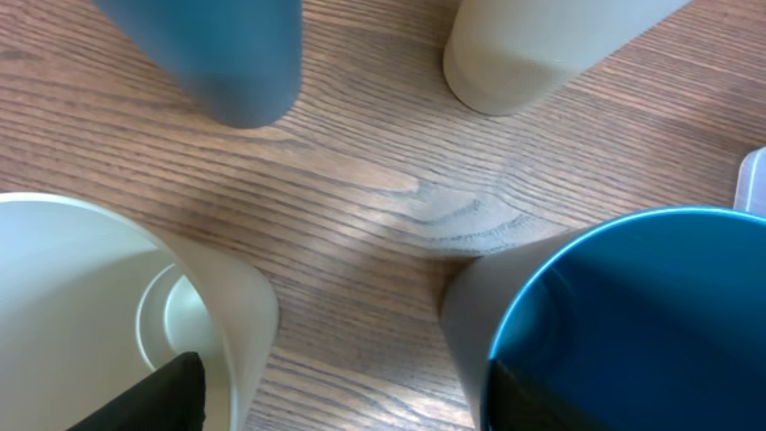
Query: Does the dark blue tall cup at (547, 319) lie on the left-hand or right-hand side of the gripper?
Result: Right
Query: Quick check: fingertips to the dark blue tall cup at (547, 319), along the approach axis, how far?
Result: 0.110m
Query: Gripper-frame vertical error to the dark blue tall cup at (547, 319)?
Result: 0.073m down
